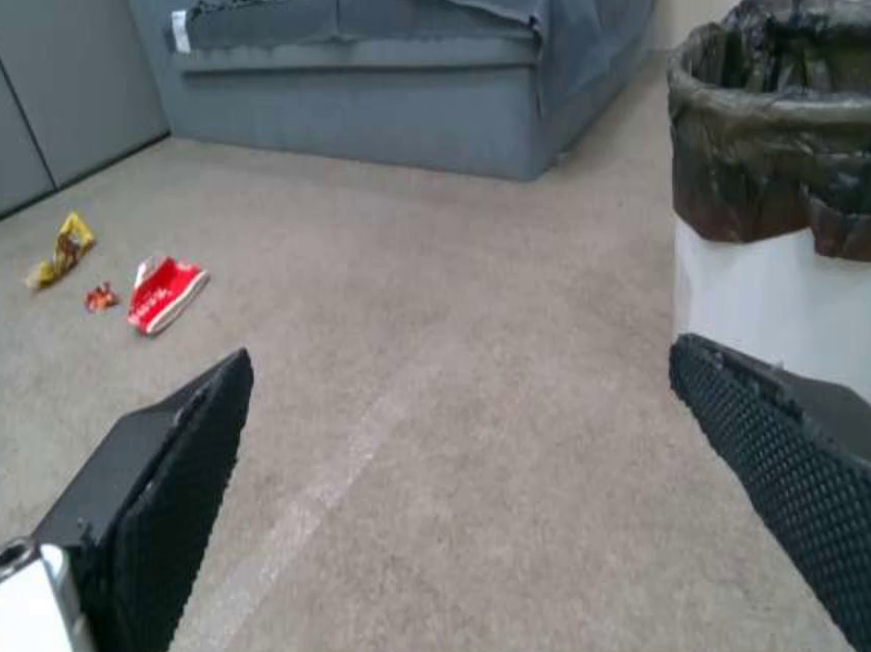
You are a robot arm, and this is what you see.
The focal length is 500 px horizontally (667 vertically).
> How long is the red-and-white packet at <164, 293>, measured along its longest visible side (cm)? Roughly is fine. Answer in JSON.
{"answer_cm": 15}
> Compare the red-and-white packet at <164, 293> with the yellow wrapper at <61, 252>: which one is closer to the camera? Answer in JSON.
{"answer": "red-and-white packet"}
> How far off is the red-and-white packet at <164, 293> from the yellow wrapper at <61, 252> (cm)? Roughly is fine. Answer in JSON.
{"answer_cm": 43}
